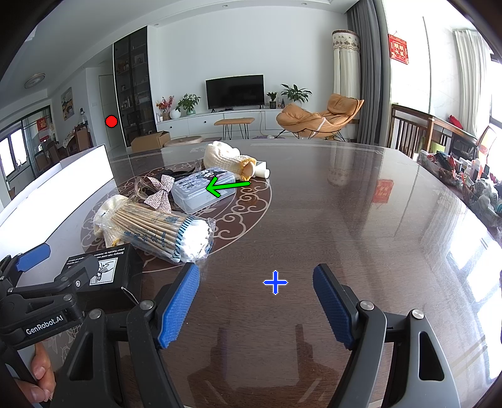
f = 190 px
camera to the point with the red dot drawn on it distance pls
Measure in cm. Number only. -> 321.6
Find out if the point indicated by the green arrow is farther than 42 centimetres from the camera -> Nope
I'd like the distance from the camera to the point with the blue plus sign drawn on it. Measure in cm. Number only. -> 17.4
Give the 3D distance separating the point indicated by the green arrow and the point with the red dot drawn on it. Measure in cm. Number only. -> 490.1
